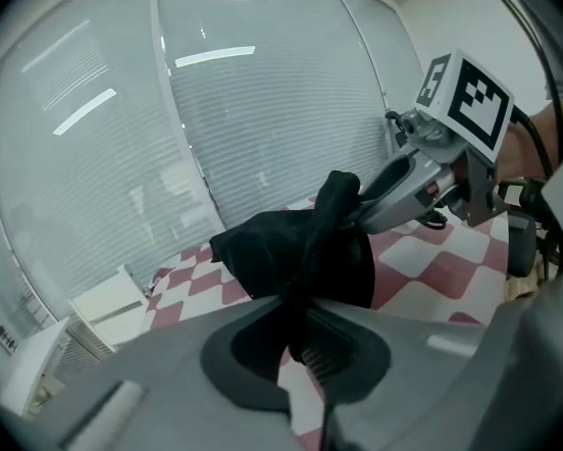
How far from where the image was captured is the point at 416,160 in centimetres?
11.0

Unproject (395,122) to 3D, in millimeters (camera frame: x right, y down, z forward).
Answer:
(688, -620, 683)

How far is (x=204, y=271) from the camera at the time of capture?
1.206 ft

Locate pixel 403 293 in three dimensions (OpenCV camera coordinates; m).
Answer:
(0.156, 0.090, 0.158)

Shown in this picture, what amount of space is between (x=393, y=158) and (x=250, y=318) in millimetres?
219

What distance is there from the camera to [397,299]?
0.511 feet

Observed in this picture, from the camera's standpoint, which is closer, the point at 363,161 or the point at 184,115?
the point at 184,115

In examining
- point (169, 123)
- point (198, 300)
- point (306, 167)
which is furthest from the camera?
point (306, 167)

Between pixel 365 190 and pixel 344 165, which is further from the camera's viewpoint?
pixel 344 165

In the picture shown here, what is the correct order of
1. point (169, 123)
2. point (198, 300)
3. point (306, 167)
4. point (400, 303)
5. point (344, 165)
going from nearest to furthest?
point (400, 303), point (198, 300), point (169, 123), point (306, 167), point (344, 165)

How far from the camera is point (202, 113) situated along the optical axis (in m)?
0.399

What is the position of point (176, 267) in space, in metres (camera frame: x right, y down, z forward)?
(-0.321, 0.132, 0.417)

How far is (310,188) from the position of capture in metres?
0.628

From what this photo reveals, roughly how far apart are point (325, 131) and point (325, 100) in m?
0.142

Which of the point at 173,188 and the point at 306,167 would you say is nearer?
the point at 173,188

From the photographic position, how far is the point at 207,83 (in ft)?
1.202

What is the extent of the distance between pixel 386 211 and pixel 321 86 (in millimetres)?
704

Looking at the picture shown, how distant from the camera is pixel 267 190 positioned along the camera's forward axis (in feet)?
1.848

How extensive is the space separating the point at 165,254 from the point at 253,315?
1.840ft

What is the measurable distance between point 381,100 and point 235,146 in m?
0.899

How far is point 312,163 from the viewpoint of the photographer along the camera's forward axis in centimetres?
59.9

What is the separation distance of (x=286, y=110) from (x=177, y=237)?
60.4 cm

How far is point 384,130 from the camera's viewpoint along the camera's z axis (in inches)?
27.67
